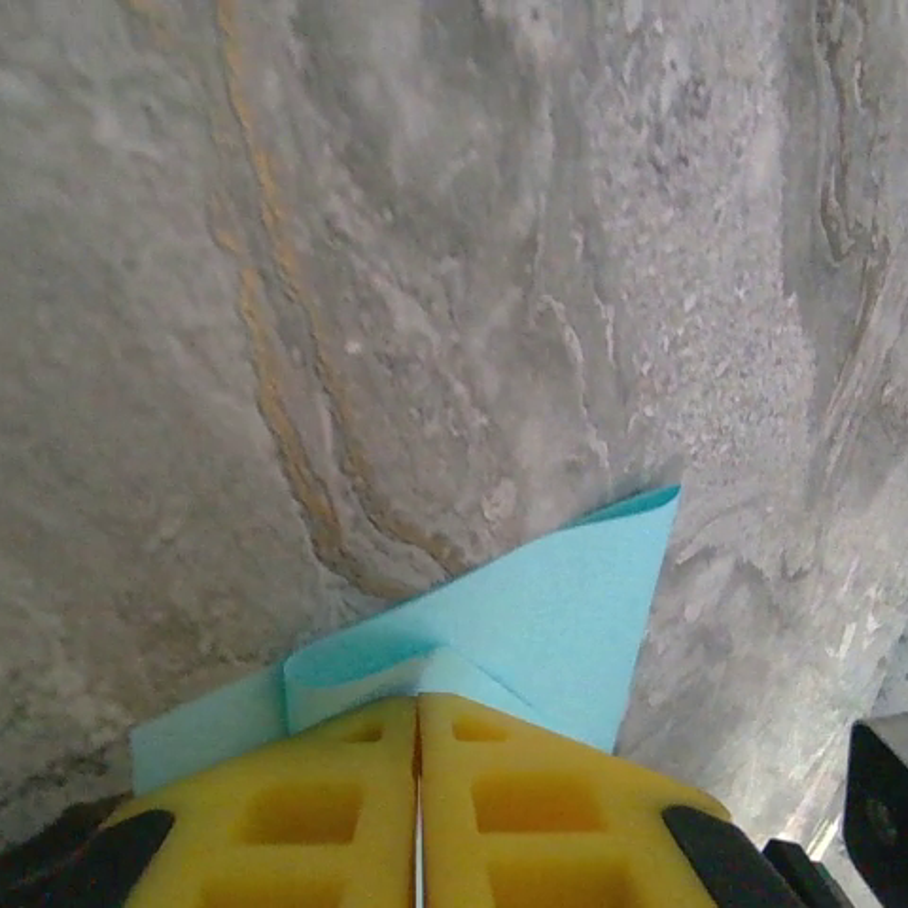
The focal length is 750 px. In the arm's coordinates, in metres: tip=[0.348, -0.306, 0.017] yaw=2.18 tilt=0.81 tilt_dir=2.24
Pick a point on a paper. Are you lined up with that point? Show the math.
Paper: at (564, 606)
Where the gripper would land if lowered vertically: (403, 727)
Error right in the picture ≈ 0.034 m
Error up in the picture ≈ 0.003 m
Picture right, in the arm's axes = (cos(yaw), sin(yaw)) = (cos(2.18), sin(2.18)) = (-0.572, 0.820)
Picture up, in the arm's axes = (-sin(yaw), cos(yaw)) = (-0.820, -0.572)
Move = error right × picture right + error up × picture up = 0.034 × (-0.572, 0.820) + 0.003 × (-0.820, -0.572) = (-0.022, 0.026) m
New position = tip + move = (0.348, -0.306) + (-0.022, 0.026) = (0.326, -0.280) m
Length of the move = √((-0.022)² + 0.026²) = 0.034 m
Lined up (within 0.02 m)? 0.034 ≥ 0.02, so no
